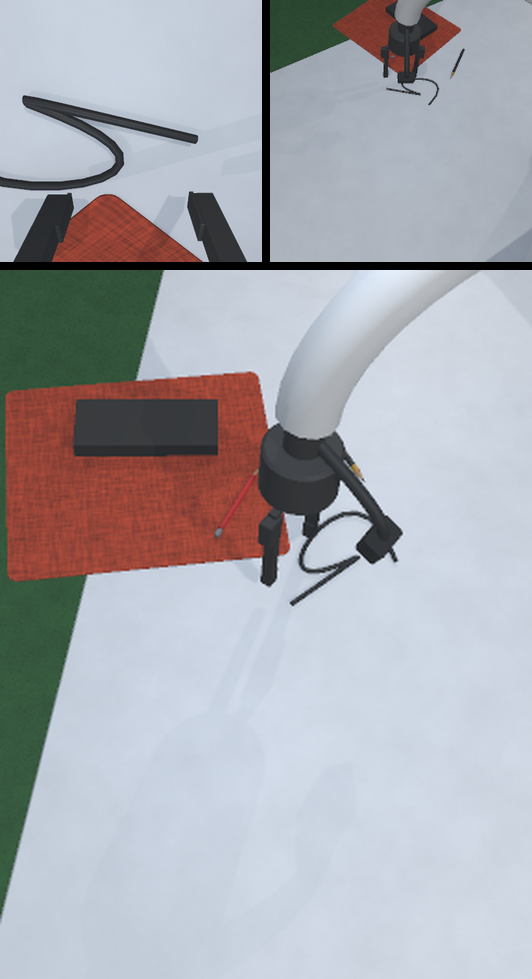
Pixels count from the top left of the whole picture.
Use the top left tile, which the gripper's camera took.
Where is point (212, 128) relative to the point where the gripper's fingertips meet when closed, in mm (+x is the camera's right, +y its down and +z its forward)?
(52, -44, 2)

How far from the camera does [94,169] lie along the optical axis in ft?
0.47

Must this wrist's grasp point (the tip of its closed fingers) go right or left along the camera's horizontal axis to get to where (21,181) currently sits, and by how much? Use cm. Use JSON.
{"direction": "left", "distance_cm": 7.2}

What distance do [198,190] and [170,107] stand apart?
69 millimetres

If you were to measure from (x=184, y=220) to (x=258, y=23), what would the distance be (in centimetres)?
14.2

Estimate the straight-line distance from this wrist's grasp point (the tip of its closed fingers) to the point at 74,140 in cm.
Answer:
5.1

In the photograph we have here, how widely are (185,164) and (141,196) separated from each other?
0.132 ft

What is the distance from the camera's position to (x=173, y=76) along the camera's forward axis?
11.9cm

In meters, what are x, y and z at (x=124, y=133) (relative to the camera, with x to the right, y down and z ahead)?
(-0.004, 0.001, 0.133)

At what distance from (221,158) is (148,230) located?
0.267ft

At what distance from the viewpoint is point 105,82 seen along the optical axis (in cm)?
11.9

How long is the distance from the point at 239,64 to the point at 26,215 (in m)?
0.18

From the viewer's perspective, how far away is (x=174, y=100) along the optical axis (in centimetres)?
12.5

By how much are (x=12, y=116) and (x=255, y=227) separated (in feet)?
0.66

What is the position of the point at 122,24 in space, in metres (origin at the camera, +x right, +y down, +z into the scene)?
(-0.004, -0.054, 0.107)

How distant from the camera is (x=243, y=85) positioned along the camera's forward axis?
0.404 ft

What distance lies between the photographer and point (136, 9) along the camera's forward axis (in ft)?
0.34

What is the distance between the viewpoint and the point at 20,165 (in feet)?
0.46

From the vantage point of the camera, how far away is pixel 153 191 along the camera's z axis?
154 millimetres

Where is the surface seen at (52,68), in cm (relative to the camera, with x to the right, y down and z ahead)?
(-4.2, -3.4, 11.4)

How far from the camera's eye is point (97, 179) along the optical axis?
5.52 inches
